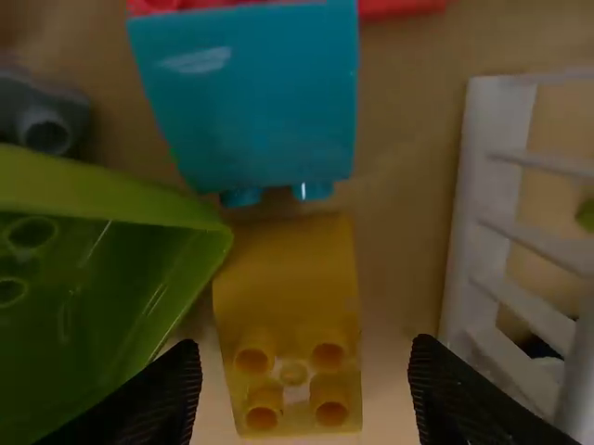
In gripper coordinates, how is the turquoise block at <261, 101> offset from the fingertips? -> left: 0.008 metres, up: 0.065 metres, back: 0.007 metres
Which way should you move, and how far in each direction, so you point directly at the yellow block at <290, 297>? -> left: 0.003 metres, up: 0.025 metres
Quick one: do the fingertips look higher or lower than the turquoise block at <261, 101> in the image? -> lower
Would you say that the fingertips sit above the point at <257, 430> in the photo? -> yes
